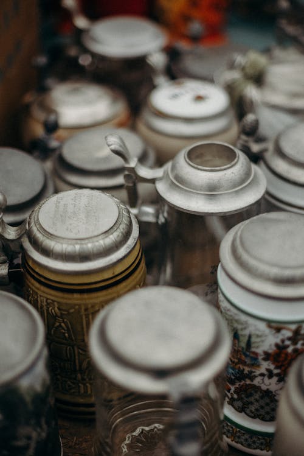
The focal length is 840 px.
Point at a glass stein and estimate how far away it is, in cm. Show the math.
Pixel: (195, 207)
Edges: (188, 287), (200, 142)
Span in the image = √((200 − 188)² + (287 − 142)²) = 145 px
Actual span ≈ 11.8 cm
Depth = focal length × actual span / span in the image = 840 × 11.8 / 145 = 68.4 cm
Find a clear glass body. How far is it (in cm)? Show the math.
Pixel: (152, 420)
Edges: (96, 422), (221, 419)
Span in the image = √((221 − 96)² + (422 − 419)²) = 125 px
Actual span ≈ 9.6 cm
Depth = focal length × actual span / span in the image = 840 × 9.6 / 125 = 64.5 cm
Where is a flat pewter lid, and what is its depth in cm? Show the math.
Pixel: (159, 341)
Edges: (89, 341), (228, 341)
Span in the image = 228 − 89 = 139 px
Actual span ≈ 8.7 cm
Depth = focal length × actual span / span in the image = 840 × 8.7 / 139 = 52.6 cm
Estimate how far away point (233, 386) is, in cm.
63.5
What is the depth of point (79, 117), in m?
0.85
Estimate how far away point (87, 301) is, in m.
0.61
